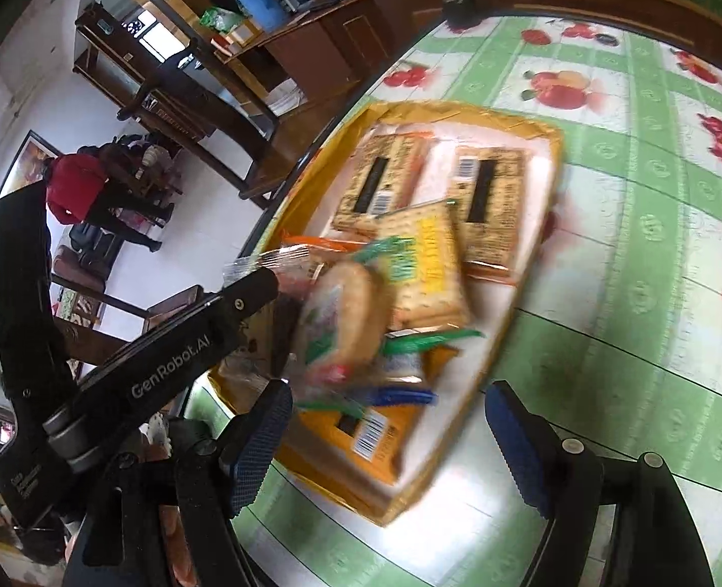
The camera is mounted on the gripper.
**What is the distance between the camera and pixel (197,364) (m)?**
around 0.088 meters

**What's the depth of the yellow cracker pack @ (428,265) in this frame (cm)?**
around 16.2 centimeters

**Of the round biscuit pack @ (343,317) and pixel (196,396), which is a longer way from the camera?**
pixel (196,396)

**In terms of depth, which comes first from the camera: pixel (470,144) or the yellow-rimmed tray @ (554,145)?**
the yellow-rimmed tray @ (554,145)

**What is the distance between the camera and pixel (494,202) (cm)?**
around 19.0 centimeters

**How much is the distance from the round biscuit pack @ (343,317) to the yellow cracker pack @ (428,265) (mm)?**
around 53 millimeters

